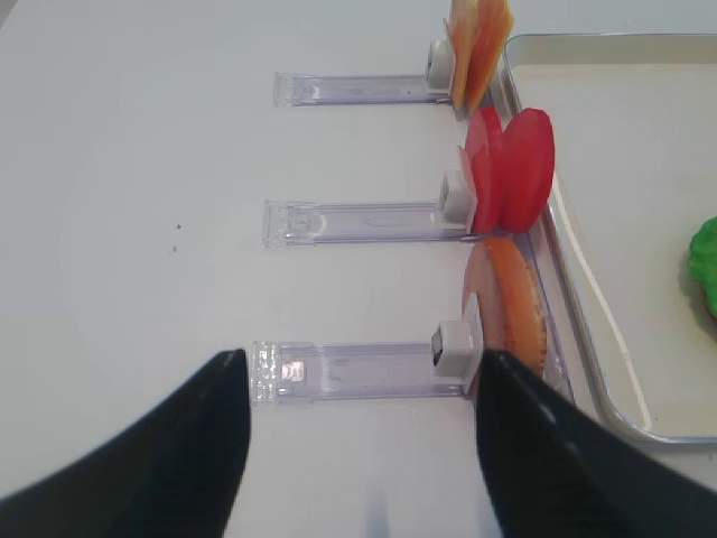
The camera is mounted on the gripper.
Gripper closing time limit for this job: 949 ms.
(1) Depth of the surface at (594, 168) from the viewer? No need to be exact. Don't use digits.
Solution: seventeen inches
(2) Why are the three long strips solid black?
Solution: They aren't black; the three strips are clear and see-through.
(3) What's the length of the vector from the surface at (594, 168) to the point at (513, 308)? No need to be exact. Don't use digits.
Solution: nine inches
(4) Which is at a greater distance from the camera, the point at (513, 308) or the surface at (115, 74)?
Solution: the surface at (115, 74)
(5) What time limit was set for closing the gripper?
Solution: The gripper closing time limit is 949 ms.
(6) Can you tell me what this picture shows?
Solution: Three clear strips with small white blocks hold upright orange, red and brownish slice-like pieces on a white surface, next to a pale tray with something green in it, with two dark blurry gripper fingers in front.
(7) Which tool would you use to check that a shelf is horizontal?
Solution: A spirit level
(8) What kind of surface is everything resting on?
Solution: Everything is resting on a plain, flat white surface.
